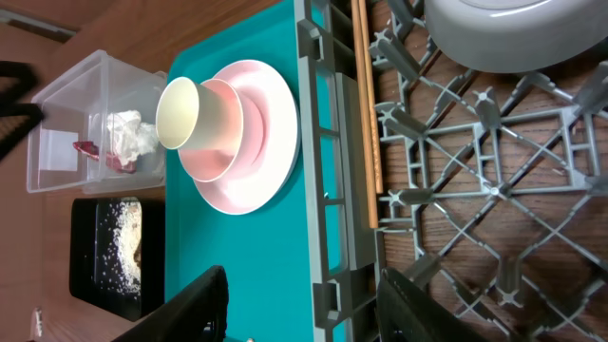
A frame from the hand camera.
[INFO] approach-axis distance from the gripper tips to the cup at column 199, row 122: 22.4cm
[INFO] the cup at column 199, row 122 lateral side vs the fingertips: left
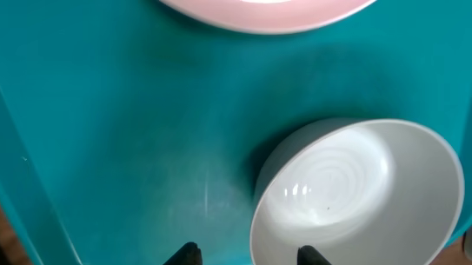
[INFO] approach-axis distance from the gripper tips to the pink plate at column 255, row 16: 8.0cm
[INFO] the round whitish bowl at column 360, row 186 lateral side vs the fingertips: right
